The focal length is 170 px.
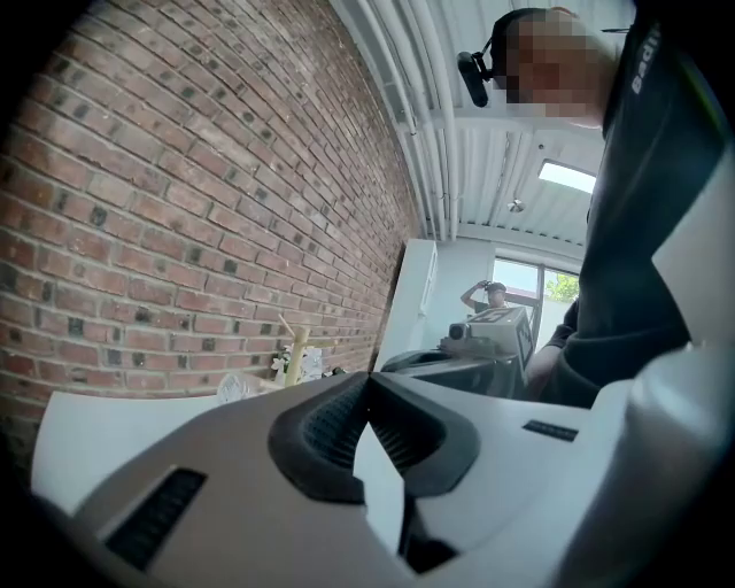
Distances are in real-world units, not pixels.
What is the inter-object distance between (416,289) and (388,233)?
53.7 cm

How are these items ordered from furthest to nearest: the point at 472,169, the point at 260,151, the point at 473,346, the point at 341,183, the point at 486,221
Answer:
the point at 486,221, the point at 472,169, the point at 341,183, the point at 260,151, the point at 473,346

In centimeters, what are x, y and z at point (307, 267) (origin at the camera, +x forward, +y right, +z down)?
(68.1, -24.5, -9.7)

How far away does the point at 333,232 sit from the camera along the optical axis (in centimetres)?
77.7

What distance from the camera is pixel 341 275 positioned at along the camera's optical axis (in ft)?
2.961

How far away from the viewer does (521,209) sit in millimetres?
1376

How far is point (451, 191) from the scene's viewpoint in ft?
5.125

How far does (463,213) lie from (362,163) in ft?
7.222

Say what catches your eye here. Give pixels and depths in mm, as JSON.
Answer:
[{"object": "pale post", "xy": [298, 353], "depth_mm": 283}]

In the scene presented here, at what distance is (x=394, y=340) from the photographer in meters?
1.465

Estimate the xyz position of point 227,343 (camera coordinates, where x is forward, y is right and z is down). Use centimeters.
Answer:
(43.6, -42.6, 16.3)

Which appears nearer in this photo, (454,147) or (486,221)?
(454,147)

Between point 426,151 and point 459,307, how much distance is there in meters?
2.075

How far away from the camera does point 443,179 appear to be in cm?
155.3

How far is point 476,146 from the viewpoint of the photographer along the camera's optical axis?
1.267 m

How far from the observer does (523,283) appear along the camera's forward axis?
7.859ft

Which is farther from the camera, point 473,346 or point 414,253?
point 414,253

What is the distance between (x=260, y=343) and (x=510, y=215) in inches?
127.73
